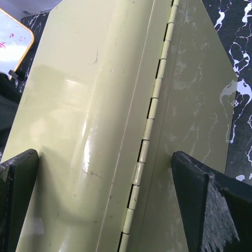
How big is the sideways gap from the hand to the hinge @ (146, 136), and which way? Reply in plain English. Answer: The sideways correction needed to align the end effector with the hinge @ (146, 136) is 2.4cm right.
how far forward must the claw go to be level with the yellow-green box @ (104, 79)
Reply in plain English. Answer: Measured along the approach axis, the fingertips are short of the yellow-green box @ (104, 79) by 1.4cm.
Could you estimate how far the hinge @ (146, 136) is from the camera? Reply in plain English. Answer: The distance between the lens and the hinge @ (146, 136) is 12.6cm.
